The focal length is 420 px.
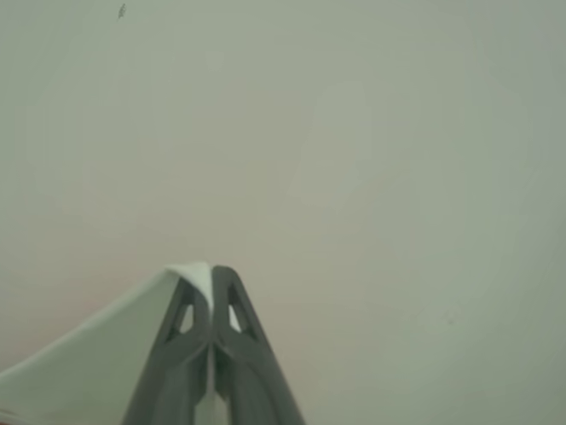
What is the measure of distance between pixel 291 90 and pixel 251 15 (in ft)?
0.230

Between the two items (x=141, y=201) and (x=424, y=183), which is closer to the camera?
(x=141, y=201)

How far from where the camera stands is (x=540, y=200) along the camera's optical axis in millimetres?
572

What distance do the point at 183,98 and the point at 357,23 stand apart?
0.559ft

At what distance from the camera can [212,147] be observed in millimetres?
368

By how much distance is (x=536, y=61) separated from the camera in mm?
512

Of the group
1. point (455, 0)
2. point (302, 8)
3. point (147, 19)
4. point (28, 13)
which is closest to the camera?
point (28, 13)

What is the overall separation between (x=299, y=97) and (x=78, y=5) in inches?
7.77

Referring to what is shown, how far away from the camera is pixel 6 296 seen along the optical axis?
306 mm

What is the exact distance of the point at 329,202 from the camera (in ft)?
1.456

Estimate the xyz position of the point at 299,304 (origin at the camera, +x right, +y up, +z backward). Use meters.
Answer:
(0.019, -0.102, -0.462)

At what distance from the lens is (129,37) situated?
1.011 ft

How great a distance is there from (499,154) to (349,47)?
8.99 inches

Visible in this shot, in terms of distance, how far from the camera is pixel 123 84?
12.37 inches

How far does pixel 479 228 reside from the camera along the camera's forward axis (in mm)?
540

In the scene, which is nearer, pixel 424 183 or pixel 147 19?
pixel 147 19

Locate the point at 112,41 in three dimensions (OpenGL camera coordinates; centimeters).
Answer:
(-12.5, 12.8, -30.3)
